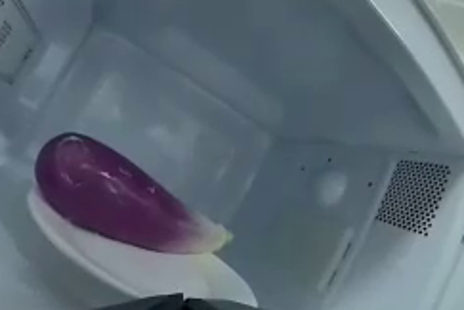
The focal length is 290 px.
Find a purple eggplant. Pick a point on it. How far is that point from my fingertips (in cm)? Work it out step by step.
Where the fingertips would meet: at (211, 282), depth ~ 11.0 cm
Purple eggplant: at (90, 184), depth ~ 14.6 cm
Forward = object depth - fingertip depth = 14.6 - 11.0 = 3.6 cm
Right of the fingertips ~ -6.1 cm
Down from the fingertips ~ -3.5 cm
Total distance = sqrt(forward**2 + right**2 + down**2) = sqrt(3.6**2 + (-6.1)**2 + (-3.5)**2) = 7.9 cm
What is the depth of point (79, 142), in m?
0.15
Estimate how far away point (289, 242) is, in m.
0.28
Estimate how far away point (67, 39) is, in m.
0.27
